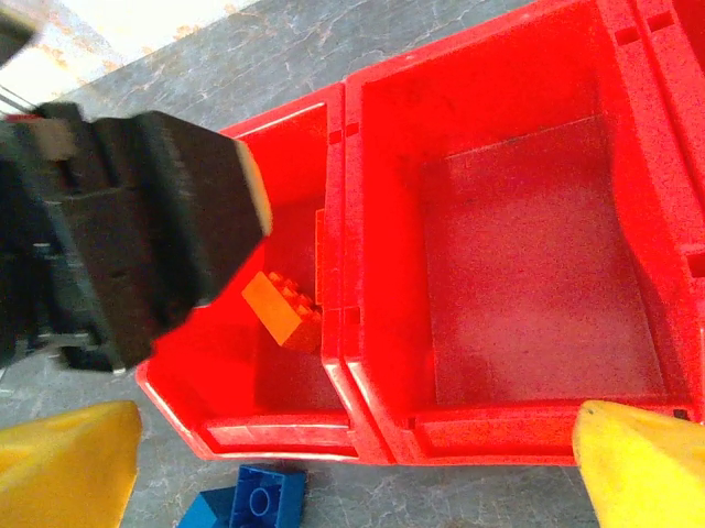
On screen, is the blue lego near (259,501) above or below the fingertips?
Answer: below
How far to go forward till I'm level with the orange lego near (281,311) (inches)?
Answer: 5.4 inches
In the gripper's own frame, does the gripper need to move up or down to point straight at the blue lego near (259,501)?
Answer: down
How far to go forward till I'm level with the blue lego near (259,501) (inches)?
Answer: 3.2 inches
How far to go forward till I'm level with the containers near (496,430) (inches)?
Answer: 2.0 inches
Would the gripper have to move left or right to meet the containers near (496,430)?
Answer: right
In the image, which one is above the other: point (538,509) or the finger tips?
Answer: the finger tips
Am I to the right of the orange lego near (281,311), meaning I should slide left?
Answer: yes
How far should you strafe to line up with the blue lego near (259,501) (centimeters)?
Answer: left 5.3 centimeters
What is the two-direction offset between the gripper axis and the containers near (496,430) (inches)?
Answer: right 2.1 inches, down 2.3 inches
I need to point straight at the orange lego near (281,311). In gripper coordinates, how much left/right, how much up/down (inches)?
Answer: left 1.7 inches, down 2.4 inches
